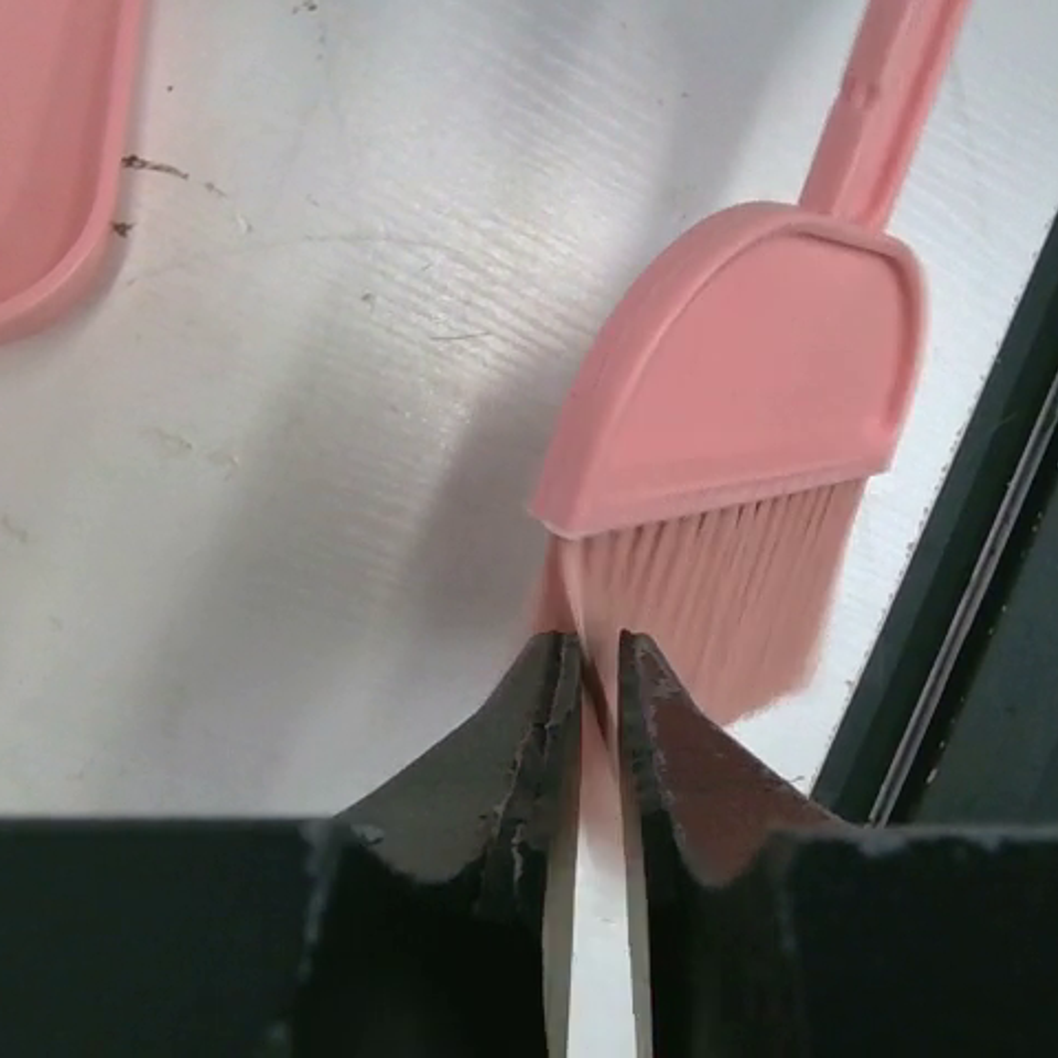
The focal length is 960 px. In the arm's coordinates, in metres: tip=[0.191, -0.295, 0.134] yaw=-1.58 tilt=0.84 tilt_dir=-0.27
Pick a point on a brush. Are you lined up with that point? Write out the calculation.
Brush: pixel (743, 375)
Where the gripper would land, going straight down: (601, 658)
Error right in the picture ≈ 0.026 m
Error up in the picture ≈ 0.044 m
Picture right, in the arm's axes = (cos(yaw), sin(yaw)) = (cos(-1.58), sin(-1.58)) = (-0.009, -1.000)
Picture up, in the arm's axes = (-sin(yaw), cos(yaw)) = (1.000, -0.009)
Move = error right × picture right + error up × picture up = 0.026 × (-0.009, -1.000) + 0.044 × (1.000, -0.009) = (0.044, -0.026) m
Goal = tip + move = (0.191, -0.295) + (0.044, -0.026) = (0.235, -0.321) m
Distance to move = √(0.044² + (-0.026)²) = 0.051 m
Lined up (within 0.02 m)? 0.051 ≥ 0.02, so no
